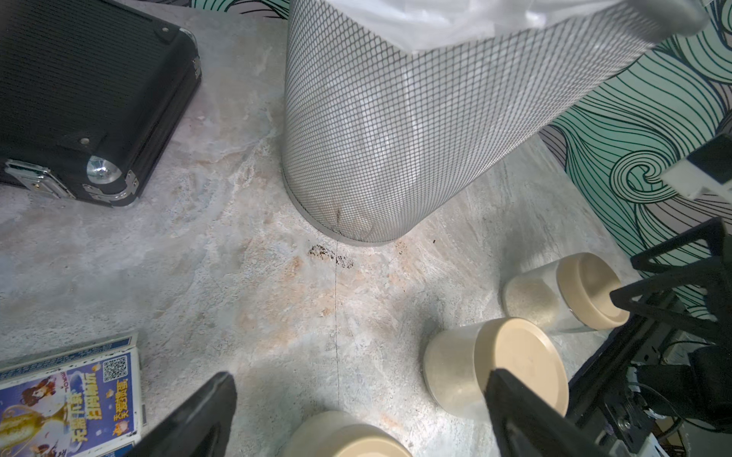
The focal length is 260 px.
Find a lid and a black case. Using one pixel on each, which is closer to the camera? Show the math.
Lid: at (588, 280), depth ~ 29.8 cm
Black case: at (100, 67), depth ~ 24.1 cm
Depths: 24.1 < 29.8
Closer: black case
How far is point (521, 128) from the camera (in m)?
0.17
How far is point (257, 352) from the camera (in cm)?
25.4
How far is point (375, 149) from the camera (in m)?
0.20
